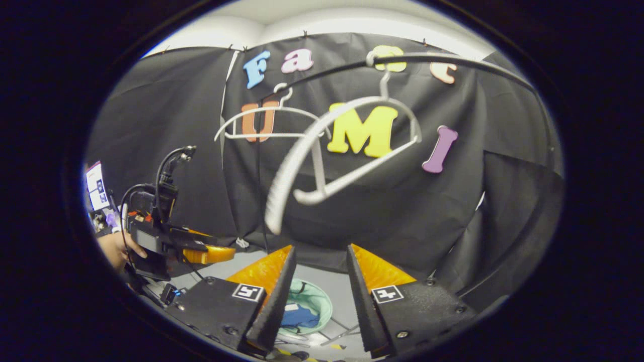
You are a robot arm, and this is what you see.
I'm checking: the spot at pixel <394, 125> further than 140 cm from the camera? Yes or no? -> no
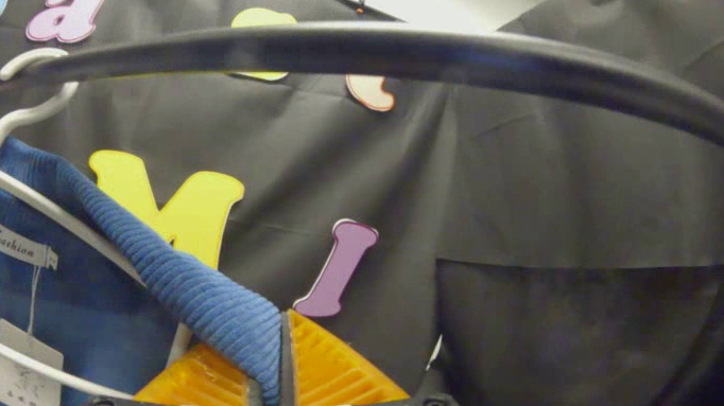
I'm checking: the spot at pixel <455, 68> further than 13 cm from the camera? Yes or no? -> no
